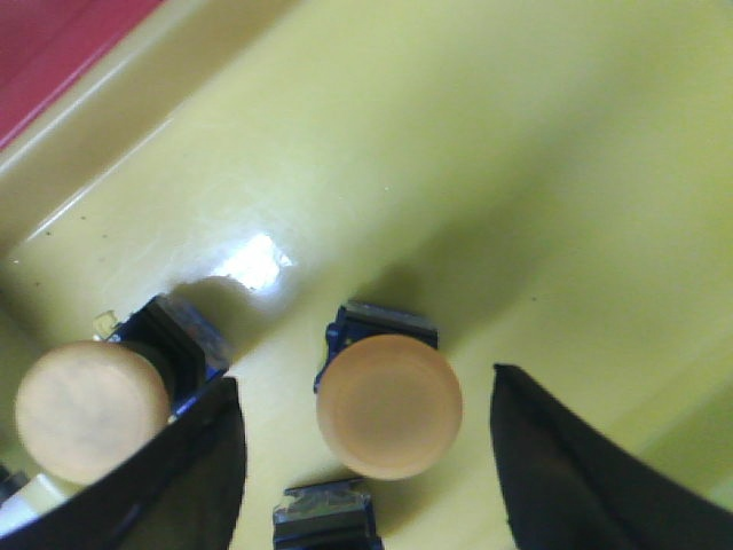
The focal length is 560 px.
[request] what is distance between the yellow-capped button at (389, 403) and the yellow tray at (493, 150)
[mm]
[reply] 115 mm
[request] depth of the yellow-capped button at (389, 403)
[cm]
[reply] 15 cm
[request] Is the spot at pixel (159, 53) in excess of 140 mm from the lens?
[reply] yes
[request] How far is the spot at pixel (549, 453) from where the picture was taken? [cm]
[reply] 8 cm
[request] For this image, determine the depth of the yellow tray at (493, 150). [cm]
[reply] 22 cm
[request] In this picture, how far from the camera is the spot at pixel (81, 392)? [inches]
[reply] 6 in
